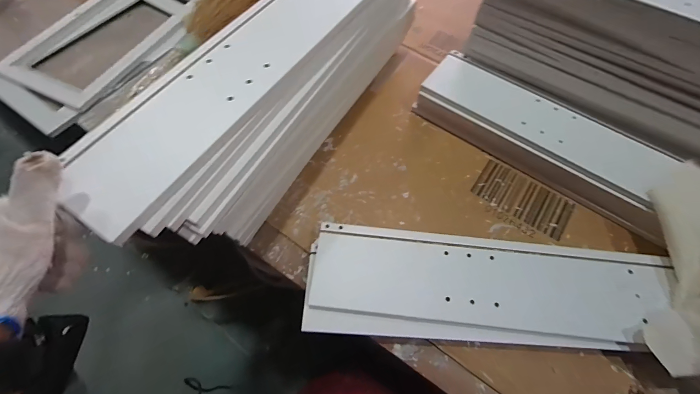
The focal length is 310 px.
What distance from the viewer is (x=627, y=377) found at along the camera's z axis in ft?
1.327

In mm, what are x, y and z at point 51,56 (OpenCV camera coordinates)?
(-633, -297, 665)

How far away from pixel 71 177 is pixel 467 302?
0.465m

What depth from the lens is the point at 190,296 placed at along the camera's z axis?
1182mm

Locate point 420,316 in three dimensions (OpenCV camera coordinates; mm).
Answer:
(95, 160, 420)

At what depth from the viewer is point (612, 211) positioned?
494 mm

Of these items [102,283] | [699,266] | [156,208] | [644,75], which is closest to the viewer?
[156,208]

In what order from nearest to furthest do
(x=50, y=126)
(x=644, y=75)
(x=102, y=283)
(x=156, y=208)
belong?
(x=156, y=208) < (x=644, y=75) < (x=50, y=126) < (x=102, y=283)

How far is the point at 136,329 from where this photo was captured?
1.147 metres

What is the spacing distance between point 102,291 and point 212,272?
388 mm

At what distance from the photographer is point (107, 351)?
3.633ft

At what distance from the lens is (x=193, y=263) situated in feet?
4.079

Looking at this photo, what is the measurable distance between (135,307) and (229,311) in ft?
1.143

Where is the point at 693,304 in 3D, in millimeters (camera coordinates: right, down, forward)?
(431, 135, 393)

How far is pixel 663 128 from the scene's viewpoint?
0.487 metres

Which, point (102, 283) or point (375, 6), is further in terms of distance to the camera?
point (102, 283)

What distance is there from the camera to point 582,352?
0.417m

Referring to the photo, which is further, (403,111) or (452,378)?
(403,111)

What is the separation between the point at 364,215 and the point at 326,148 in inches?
5.97

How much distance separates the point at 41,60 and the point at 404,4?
0.754 metres

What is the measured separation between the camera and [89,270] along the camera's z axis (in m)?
1.156

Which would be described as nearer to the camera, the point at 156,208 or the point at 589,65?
the point at 156,208

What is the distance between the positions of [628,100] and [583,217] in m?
0.196
